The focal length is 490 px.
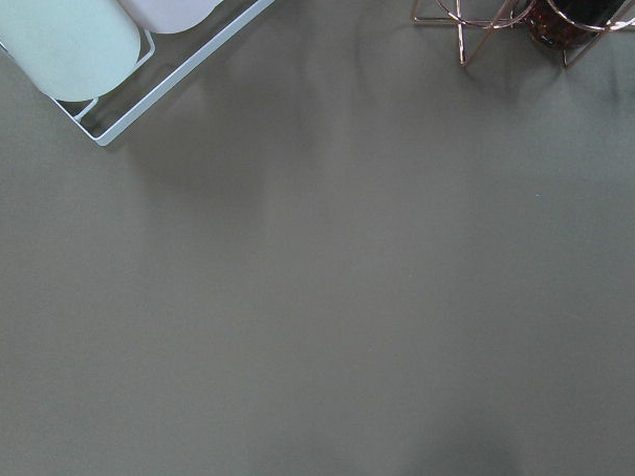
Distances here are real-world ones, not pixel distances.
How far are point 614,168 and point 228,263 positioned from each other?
32.7 centimetres

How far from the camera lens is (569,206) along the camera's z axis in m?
0.397

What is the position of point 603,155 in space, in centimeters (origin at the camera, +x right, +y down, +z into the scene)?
(23.9, -6.9, 40.5)

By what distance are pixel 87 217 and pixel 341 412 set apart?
24.6 cm

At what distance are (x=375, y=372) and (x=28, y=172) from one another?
313 millimetres

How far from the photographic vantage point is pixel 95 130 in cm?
39.2

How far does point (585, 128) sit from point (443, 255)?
0.166 metres

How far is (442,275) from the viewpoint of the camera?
15.10 inches

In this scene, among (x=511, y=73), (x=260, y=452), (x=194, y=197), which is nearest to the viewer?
(x=260, y=452)

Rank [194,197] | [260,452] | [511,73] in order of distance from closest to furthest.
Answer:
[260,452] → [194,197] → [511,73]

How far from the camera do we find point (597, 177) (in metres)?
0.401

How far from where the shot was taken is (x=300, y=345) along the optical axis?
371 mm

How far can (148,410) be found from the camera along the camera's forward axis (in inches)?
14.18

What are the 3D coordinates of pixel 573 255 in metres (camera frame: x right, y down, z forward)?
(0.207, 0.014, 0.390)

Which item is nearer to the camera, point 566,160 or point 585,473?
point 585,473

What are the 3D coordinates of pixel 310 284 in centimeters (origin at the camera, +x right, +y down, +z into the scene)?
(-0.5, 3.6, 37.9)

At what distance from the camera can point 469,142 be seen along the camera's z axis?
403 millimetres

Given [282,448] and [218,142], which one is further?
[218,142]

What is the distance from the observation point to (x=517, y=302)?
38.2 centimetres

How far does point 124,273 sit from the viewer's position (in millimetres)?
377

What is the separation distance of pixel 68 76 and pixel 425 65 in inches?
10.75

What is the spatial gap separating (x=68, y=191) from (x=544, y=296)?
38.4 cm

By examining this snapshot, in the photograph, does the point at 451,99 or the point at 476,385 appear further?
the point at 451,99
